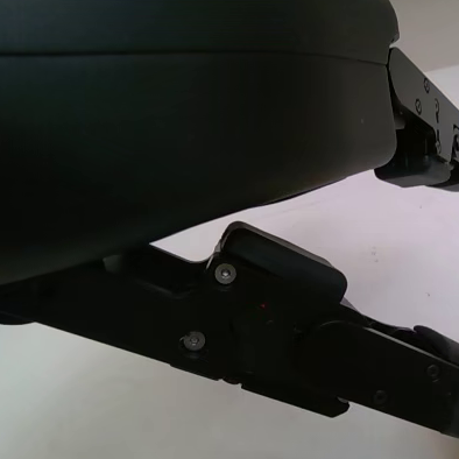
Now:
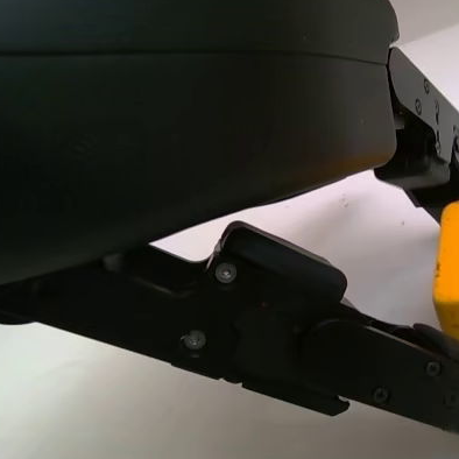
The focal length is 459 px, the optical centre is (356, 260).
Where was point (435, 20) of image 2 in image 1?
out of view
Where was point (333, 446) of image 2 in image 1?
out of view
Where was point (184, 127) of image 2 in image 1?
on the gripper
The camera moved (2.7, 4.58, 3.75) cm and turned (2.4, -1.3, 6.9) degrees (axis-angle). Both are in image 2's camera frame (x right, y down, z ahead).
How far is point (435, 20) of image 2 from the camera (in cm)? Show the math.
In image 1: out of view, so can't triangulate
Depth by eye ≈ 45.9 cm
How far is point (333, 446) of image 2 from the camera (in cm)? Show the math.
In image 1: out of view, so can't triangulate
Depth by eye ≈ 15.4 cm
